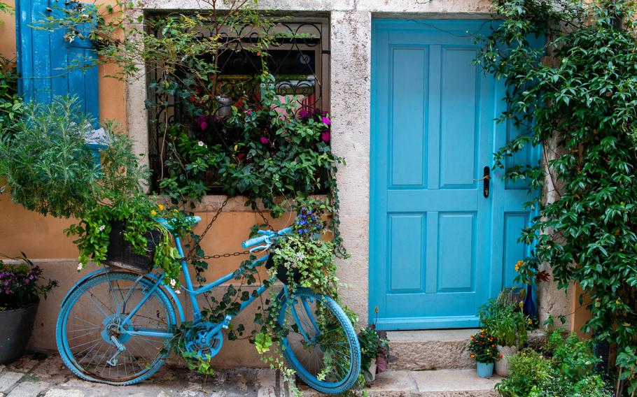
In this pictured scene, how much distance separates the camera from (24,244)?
414 cm

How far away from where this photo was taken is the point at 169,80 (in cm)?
412

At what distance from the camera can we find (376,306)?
177 inches

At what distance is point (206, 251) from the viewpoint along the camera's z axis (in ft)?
13.9

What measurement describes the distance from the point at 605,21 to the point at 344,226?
7.96 feet

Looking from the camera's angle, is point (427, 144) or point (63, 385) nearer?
point (63, 385)

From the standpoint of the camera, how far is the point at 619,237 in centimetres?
386

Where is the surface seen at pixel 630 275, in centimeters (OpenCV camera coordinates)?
(211, 52, 371)

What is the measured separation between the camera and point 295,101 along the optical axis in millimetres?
4312

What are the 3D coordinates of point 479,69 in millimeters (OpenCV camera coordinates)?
(1311, -1049, 4461)

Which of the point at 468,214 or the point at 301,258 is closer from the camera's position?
the point at 301,258

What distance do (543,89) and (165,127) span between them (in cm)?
294

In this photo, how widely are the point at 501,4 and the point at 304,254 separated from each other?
2.41m

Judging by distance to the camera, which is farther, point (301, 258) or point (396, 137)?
point (396, 137)

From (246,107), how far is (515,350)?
2.77 metres

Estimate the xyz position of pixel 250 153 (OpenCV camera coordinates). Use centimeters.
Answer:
(-50, -33, 406)

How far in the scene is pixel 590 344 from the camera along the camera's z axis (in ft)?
13.1

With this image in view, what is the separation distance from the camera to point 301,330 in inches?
154

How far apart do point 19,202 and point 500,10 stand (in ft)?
11.7

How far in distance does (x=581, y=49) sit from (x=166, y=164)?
3.15 meters

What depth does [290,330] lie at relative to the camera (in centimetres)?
390
